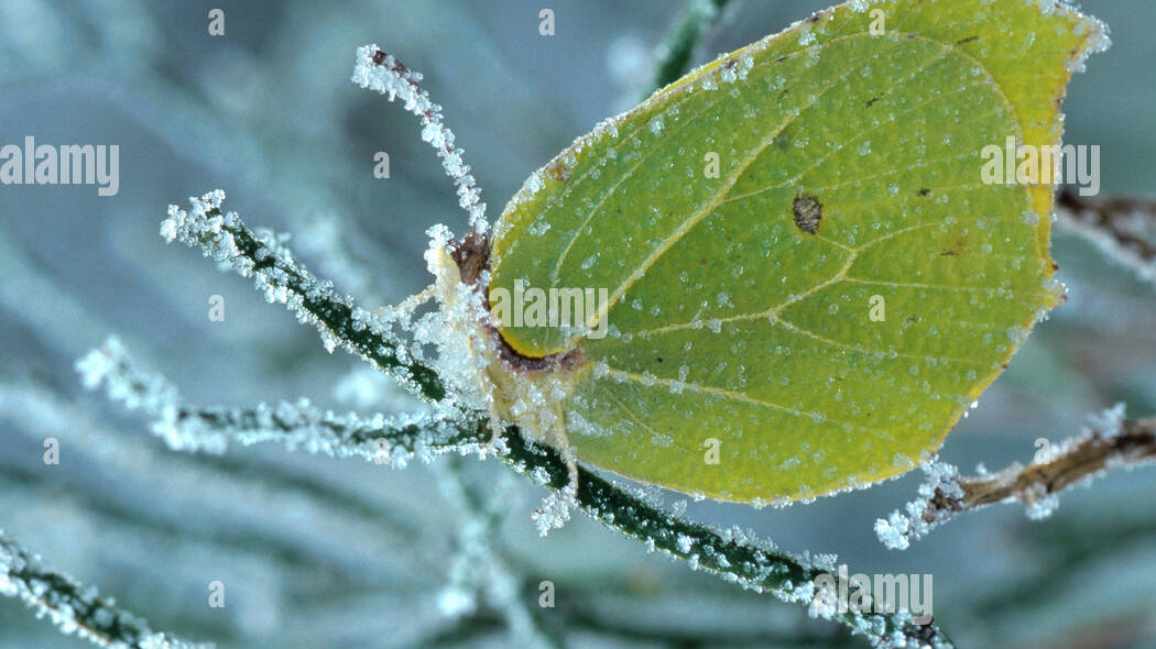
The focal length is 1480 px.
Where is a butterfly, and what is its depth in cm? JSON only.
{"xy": [786, 250], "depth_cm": 6.8}
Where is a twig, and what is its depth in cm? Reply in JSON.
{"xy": [613, 499], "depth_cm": 6.5}
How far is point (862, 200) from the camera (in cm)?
6.7
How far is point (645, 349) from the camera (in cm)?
6.9
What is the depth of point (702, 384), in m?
0.068
